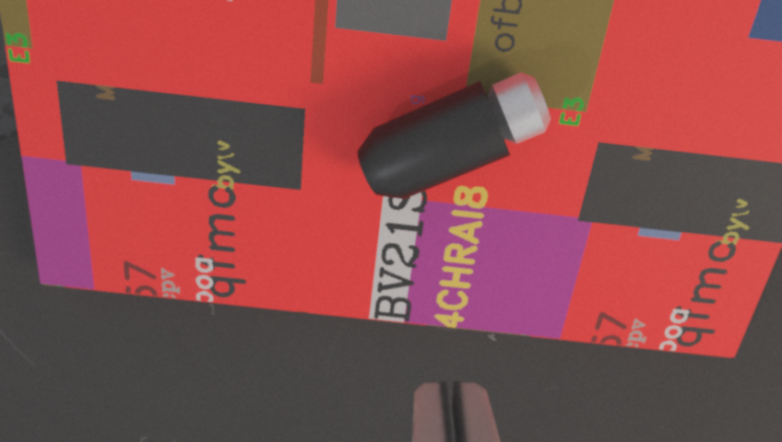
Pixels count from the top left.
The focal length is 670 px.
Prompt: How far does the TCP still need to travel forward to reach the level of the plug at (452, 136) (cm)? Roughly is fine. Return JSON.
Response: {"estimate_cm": 9}

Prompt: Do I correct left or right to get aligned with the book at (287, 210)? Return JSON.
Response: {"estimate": "left"}

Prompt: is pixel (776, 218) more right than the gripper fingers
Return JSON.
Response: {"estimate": true}

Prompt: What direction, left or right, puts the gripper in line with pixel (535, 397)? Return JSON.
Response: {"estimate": "right"}

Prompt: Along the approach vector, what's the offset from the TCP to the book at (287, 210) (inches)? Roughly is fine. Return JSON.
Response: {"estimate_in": 5}

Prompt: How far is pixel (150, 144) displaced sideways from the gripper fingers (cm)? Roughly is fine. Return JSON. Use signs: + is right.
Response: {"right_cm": -8}

